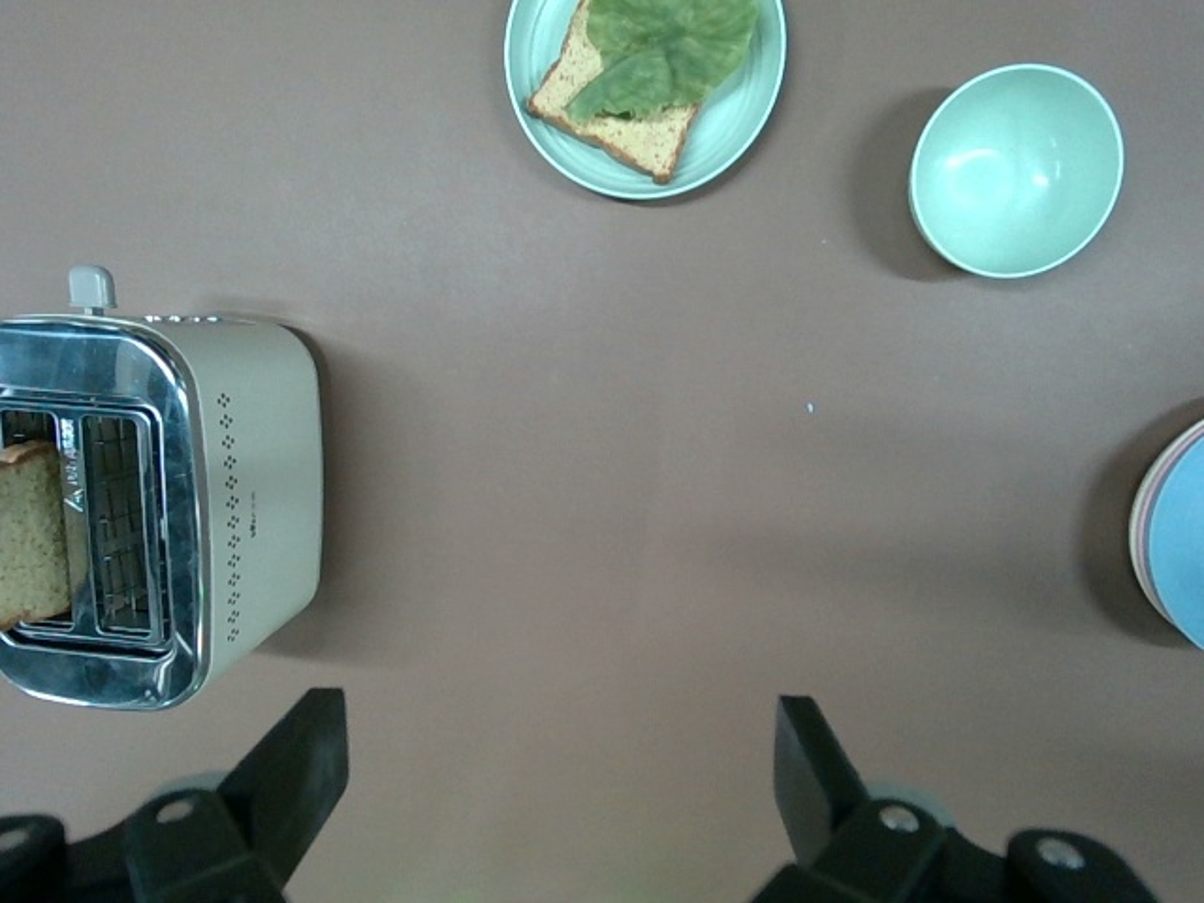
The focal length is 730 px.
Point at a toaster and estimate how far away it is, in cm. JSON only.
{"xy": [181, 422], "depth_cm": 43.0}
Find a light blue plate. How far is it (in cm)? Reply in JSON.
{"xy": [734, 113], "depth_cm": 52.4}
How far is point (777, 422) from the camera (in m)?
0.57
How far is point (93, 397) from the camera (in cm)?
43.1
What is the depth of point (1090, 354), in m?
0.54
